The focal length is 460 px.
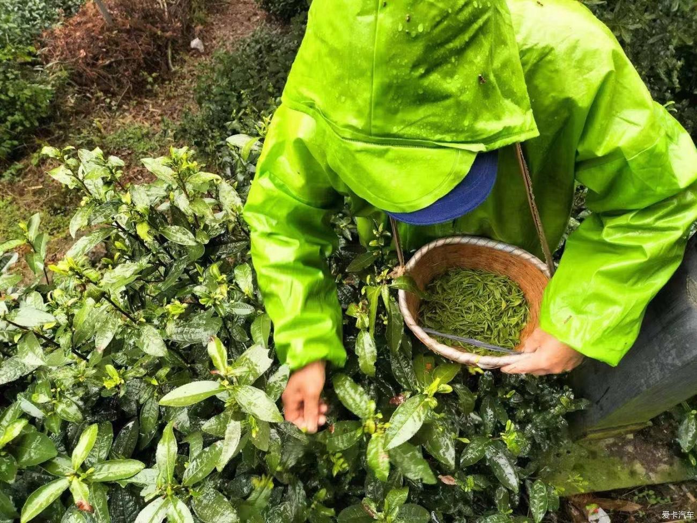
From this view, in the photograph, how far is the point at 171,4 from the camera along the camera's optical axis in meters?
4.50

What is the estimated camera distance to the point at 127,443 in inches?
58.5

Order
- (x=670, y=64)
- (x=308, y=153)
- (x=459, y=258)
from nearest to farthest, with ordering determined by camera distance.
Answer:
1. (x=308, y=153)
2. (x=459, y=258)
3. (x=670, y=64)

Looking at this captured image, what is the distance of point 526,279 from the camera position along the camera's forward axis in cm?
193

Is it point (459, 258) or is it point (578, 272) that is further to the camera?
point (459, 258)

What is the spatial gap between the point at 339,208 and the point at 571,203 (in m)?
0.82

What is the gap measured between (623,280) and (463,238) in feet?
2.09

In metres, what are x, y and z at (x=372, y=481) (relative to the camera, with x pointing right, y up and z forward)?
(0.08, -0.72, 1.52)

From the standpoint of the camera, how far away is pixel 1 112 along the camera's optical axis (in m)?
3.83

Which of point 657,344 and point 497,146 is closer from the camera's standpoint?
point 497,146

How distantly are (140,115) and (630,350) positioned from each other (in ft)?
13.6

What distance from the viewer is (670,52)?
2641 millimetres

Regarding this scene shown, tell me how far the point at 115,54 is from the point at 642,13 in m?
4.18

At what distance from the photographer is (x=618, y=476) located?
7.09 feet

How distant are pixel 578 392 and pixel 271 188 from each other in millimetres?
1629

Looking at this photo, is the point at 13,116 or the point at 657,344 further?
the point at 13,116

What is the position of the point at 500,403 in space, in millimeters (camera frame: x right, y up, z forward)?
(602, -563, 1834)

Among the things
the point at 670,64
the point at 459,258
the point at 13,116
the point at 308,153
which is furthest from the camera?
the point at 13,116

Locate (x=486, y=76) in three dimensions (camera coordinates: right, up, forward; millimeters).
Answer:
(258, 344, 864)

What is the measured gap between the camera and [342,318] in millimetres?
1684

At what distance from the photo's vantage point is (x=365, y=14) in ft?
2.53

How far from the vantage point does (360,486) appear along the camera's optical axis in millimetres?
1689

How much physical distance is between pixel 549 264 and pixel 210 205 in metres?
1.24
